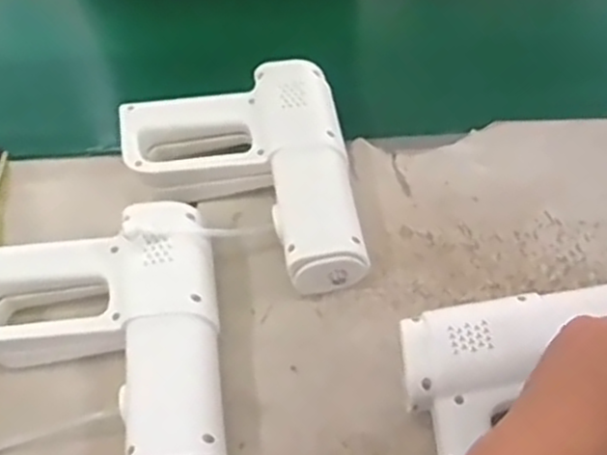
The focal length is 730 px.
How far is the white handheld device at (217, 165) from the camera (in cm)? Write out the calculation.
Edge pixels: (259, 65), (317, 294)
Physical size ≈ 19.8 cm
Size in the image = √((317 - 259)² + (294 - 65)²) = 236 px
Distance = focal length · physical size / size in the image = 730 · 19.8 / 236 = 61.2 cm
